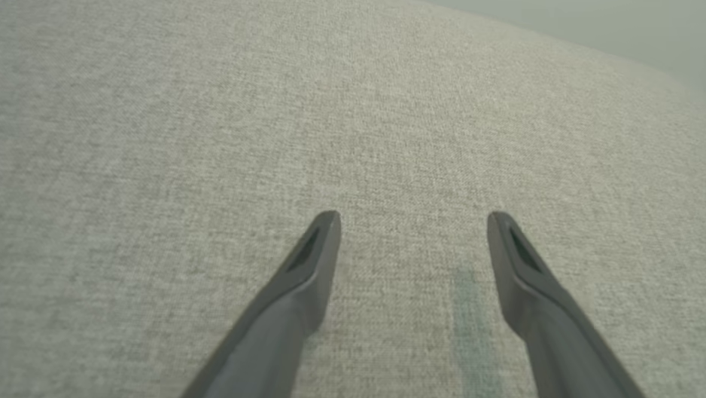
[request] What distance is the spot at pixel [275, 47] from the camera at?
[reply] The spot at pixel [275, 47] appears at a camera distance of 17 centimeters.
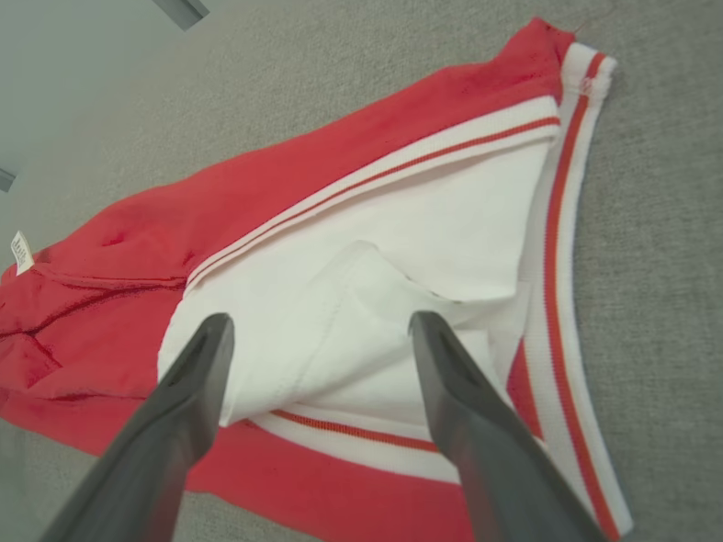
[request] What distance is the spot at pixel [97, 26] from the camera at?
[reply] The spot at pixel [97, 26] appears at a camera distance of 73 centimeters.
